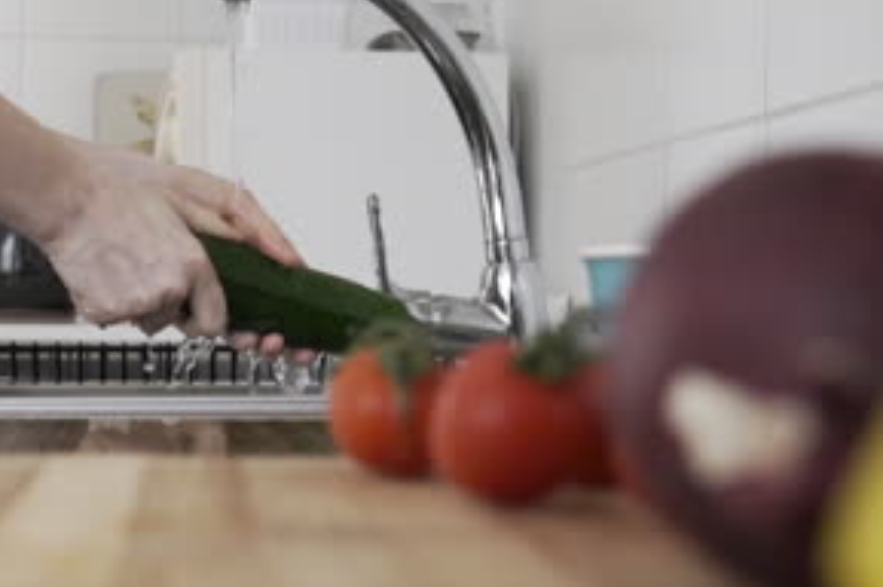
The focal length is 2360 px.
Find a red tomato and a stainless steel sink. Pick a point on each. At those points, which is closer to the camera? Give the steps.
Red tomato: at (508, 429), depth ≈ 73.3 cm
Stainless steel sink: at (22, 383), depth ≈ 129.1 cm
Depths: 73.3 < 129.1
Answer: red tomato
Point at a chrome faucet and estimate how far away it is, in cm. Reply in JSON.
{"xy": [478, 123], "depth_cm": 124.2}
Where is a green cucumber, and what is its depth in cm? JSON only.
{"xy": [294, 298], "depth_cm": 116.2}
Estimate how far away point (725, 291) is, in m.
0.62
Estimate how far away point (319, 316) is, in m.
1.17
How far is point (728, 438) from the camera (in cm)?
62.0
